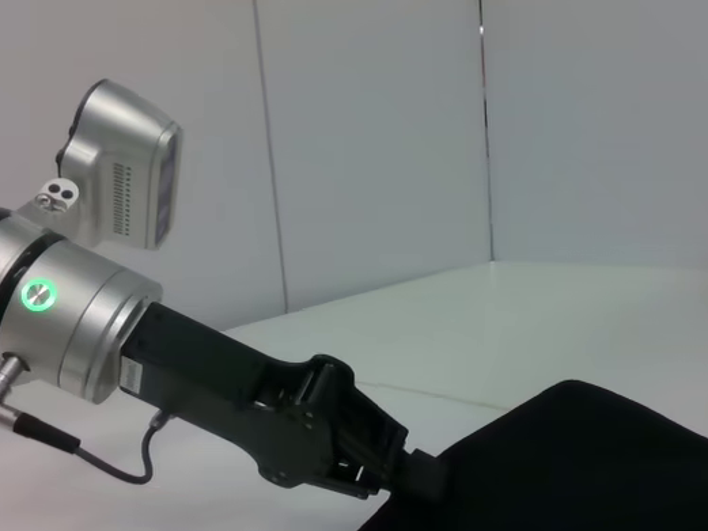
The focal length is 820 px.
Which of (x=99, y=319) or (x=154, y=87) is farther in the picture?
(x=154, y=87)

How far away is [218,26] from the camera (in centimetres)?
95.4

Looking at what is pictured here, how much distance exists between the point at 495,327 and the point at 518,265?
42.9 centimetres

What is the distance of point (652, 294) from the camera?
93.5 centimetres

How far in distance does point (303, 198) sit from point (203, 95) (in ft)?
0.590

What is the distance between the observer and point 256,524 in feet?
1.377

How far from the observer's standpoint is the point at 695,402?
548 millimetres

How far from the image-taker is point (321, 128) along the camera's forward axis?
1.059 meters

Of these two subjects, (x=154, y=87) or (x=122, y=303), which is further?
(x=154, y=87)

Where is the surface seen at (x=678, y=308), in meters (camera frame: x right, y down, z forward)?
(0.335, 0.045, 0.841)

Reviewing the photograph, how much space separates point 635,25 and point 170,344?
903mm

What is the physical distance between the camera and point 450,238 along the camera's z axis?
1.226 metres

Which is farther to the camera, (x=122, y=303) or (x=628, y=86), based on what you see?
(x=628, y=86)

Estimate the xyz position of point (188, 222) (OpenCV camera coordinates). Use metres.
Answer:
(-0.193, -0.050, 0.970)

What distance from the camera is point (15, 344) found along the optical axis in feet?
1.120

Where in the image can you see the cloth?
(595, 507)

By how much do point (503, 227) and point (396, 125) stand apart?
25.3 cm

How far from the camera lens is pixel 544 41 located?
1.154 meters
